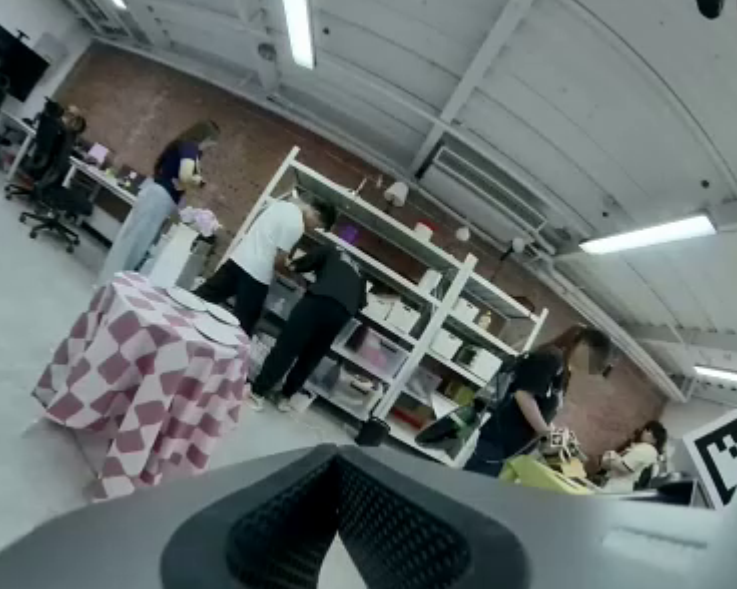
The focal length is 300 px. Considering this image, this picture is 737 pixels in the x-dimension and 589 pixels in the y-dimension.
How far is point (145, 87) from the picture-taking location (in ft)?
9.881

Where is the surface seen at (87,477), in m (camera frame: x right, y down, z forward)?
(-0.922, 0.616, 0.657)

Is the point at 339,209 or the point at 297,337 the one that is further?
the point at 339,209

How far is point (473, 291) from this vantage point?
10.350 feet

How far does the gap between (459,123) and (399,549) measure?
119.35 inches

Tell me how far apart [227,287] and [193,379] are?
153.0 cm

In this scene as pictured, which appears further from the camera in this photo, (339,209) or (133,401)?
(339,209)

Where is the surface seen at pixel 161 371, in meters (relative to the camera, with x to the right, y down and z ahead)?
(-0.519, 0.195, 0.644)

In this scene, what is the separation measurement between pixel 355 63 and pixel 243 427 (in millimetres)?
3098

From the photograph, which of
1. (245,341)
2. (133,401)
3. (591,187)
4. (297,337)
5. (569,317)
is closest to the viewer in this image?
(133,401)

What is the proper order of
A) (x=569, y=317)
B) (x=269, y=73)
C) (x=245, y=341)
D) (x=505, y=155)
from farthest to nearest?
(x=569, y=317) → (x=269, y=73) → (x=505, y=155) → (x=245, y=341)

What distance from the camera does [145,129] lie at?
301.2 cm

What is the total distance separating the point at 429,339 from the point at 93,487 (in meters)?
2.588

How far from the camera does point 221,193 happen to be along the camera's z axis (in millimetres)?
3141

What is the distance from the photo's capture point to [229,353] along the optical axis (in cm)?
80.3

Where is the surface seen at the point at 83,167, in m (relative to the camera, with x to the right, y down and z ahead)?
(-3.148, -1.481, 2.395)

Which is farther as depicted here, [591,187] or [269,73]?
[269,73]

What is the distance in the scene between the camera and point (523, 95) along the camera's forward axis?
73.31 inches

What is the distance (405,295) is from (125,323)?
8.741 ft

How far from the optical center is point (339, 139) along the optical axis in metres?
3.263

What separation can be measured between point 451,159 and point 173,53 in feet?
13.053

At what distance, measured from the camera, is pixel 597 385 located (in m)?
3.715

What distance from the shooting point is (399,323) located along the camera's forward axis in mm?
2739
